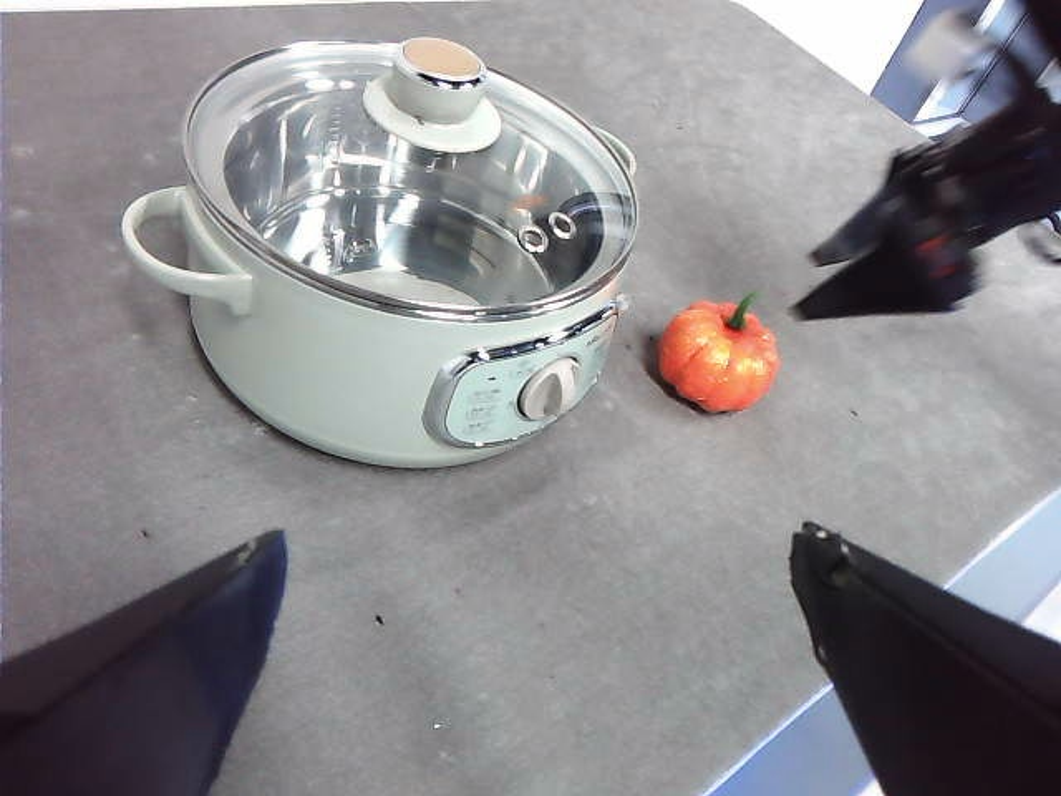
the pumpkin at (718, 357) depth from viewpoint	50.2 cm
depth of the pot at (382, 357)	34.8 cm
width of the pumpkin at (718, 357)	8.1 cm
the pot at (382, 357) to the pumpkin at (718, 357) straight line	24.6 cm
